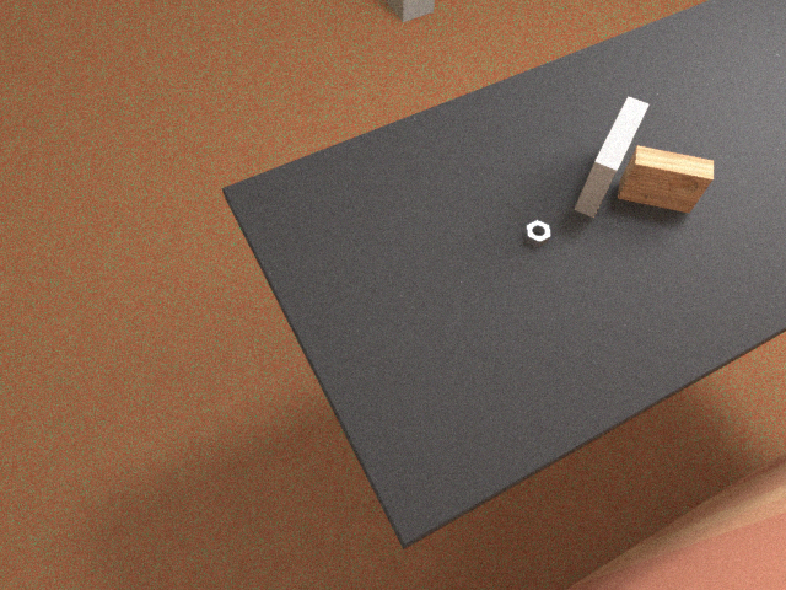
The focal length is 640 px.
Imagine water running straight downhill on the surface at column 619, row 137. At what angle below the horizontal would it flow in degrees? 0 degrees
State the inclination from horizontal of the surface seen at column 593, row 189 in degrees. 90 degrees
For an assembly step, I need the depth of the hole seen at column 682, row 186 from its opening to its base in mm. 15 millimetres
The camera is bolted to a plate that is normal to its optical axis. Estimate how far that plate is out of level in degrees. 29 degrees
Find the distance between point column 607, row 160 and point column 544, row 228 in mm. 129 millimetres
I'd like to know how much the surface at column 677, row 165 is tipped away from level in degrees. 1 degree
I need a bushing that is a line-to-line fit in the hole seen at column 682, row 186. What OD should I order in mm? 41 millimetres
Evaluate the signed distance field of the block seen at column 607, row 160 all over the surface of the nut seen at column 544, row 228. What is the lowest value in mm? 65 millimetres
